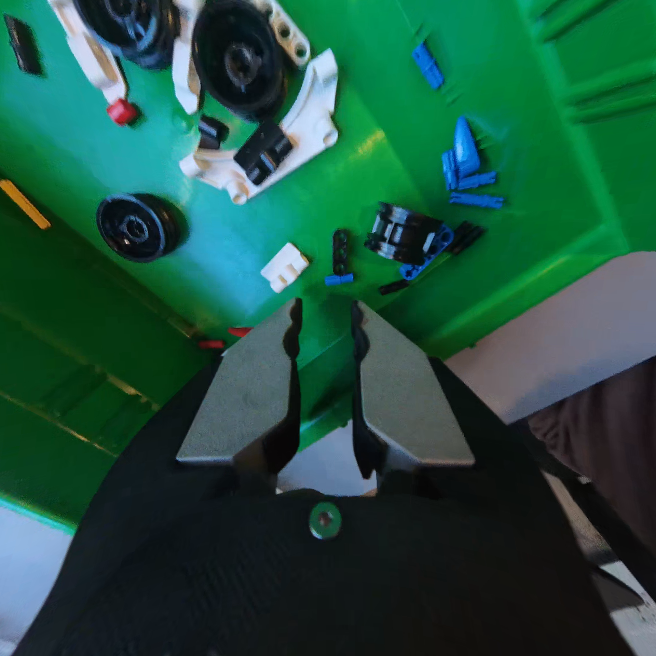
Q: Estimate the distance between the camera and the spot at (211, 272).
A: 0.155 meters
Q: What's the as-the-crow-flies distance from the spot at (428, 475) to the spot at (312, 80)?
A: 0.139 meters
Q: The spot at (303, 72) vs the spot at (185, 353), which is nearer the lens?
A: The spot at (303, 72)
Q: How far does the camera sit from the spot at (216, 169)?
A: 0.123 meters
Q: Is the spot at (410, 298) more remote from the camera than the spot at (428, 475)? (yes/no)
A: Yes
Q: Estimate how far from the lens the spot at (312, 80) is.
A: 0.106 meters
